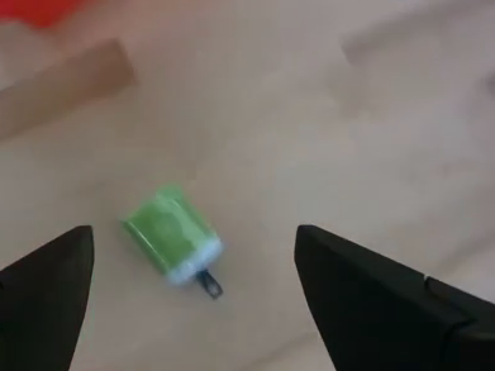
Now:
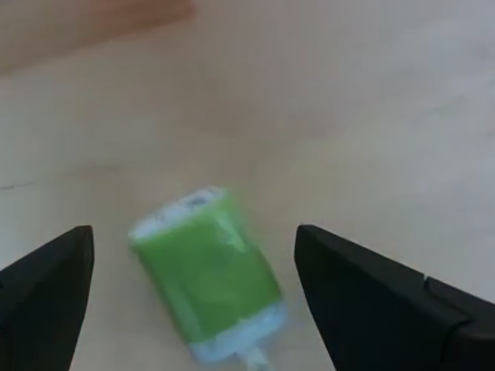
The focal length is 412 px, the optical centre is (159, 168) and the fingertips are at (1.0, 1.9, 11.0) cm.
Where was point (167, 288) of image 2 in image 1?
[146, 244]
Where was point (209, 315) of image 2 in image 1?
[173, 254]
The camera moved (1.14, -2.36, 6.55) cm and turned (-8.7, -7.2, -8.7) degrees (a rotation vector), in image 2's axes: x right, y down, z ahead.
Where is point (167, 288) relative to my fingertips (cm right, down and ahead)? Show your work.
In image 1: (146, 244)
Lens distortion: small
Corrected for the turn = (146, 244) rotated by (8.7, 7.2, 8.7) degrees = (191, 182)
Disparity in y = 182 − 288 = -106 px
Pixels from centre = 182 − 168 = 14 px
Depth = (focal length × move down − pixels from centre × move ahead) ÷ disparity = (412 × (-2.36) − 14 × 6.55) ÷ (-106) = (-972.32 − 91.7) ÷ (-106) = -1064.02 ÷ (-106) = 10.0 cm
Right of the camera = (x − centre x) × depth ÷ focal length = (167 − 159) × 10.0 ÷ 412 = 0.2 cm
Down from the camera = (y − centre y) × depth ÷ focal length = (288 − 168) × 10.0 ÷ 412 = 2.9 cm
From the fingertips = (right, down, depth) − fingertips = (0.2, 2.9, 10.0) − (1.0, 1.9, 11.0) = (-0.8, 1.0, -1.0) cm
Would closing now pinch that exact spot? yes
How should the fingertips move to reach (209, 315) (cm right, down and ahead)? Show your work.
In image 1: (173, 254)
Lens distortion: small
Corrected for the turn = (173, 254) rotated by (8.7, 7.2, 8.7) degrees = (216, 196)
Disparity in y = 196 − 315 = -119 px
Pixels from centre = 196 − 168 = 28 px
Depth = (focal length × move down − pixels from centre × move ahead) ÷ disparity = (412 × (-2.36) − 28 × 6.55) ÷ (-119) = (-972.32 − 183.4) ÷ (-119) = -1155.72 ÷ (-119) = 9.7 cm
Right of the camera = (x − centre x) × depth ÷ focal length = (209 − 159) × 9.7 ÷ 412 = 1.2 cm
Down from the camera = (y − centre y) × depth ÷ focal length = (315 − 168) × 9.7 ÷ 412 = 3.5 cm
From the fingertips = (right, down, depth) − fingertips = (1.2, 3.5, 9.7) − (1.0, 1.9, 11.0) = (0.2, 1.6, -1.3) cm
Would closing now pinch that exact spot? maybe
